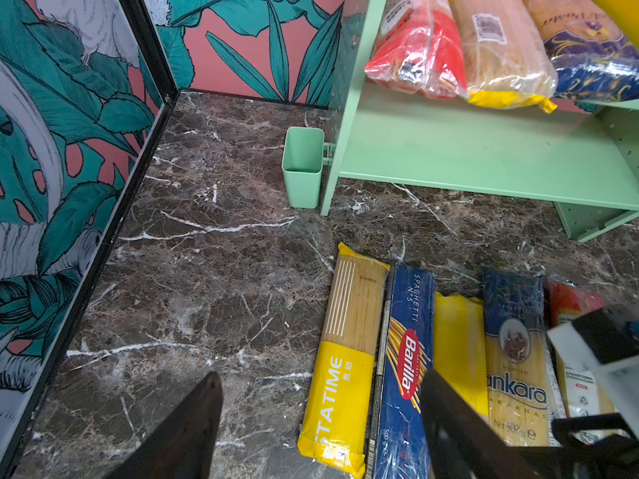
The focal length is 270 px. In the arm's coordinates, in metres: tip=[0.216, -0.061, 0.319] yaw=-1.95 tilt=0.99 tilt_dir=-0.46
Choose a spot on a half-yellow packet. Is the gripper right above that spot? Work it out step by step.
Half-yellow packet: at (331, 441)
Going straight down, the gripper lands at: (289, 393)
Error right in the picture ≈ 0.051 m
Error up in the picture ≈ -0.047 m
Picture right, in the arm's axes = (cos(yaw), sin(yaw)) = (cos(-1.95), sin(-1.95)) = (-0.370, -0.929)
Picture up, in the arm's axes = (-sin(yaw), cos(yaw)) = (0.929, -0.370)
Move = error right × picture right + error up × picture up = 0.051 × (-0.370, -0.929) + (-0.047) × (0.929, -0.370) = (-0.063, -0.030) m
Target = tip + move = (0.216, -0.061) + (-0.063, -0.030) = (0.153, -0.091) m
Distance to move = √((-0.063)² + (-0.030)²) = 0.070 m
Lined up (within 0.02 m)? 0.070 ≥ 0.02, so no
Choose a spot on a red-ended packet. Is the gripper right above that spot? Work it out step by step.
Red-ended packet: at (416, 62)
Going straight down, the gripper lands at: (289, 393)
Error right in the picture ≈ 0.077 m
Error up in the picture ≈ 0.200 m
Picture right, in the arm's axes = (cos(yaw), sin(yaw)) = (cos(-1.95), sin(-1.95)) = (-0.370, -0.929)
Picture up, in the arm's axes = (-sin(yaw), cos(yaw)) = (0.929, -0.370)
Move = error right × picture right + error up × picture up = 0.077 × (-0.370, -0.929) + 0.200 × (0.929, -0.370) = (0.157, -0.146) m
Target = tip + move = (0.216, -0.061) + (0.157, -0.146) = (0.373, -0.207) m
Distance to move = √(0.157² + (-0.146)²) = 0.214 m
Lined up (within 0.02 m)? 0.214 ≥ 0.02, so no
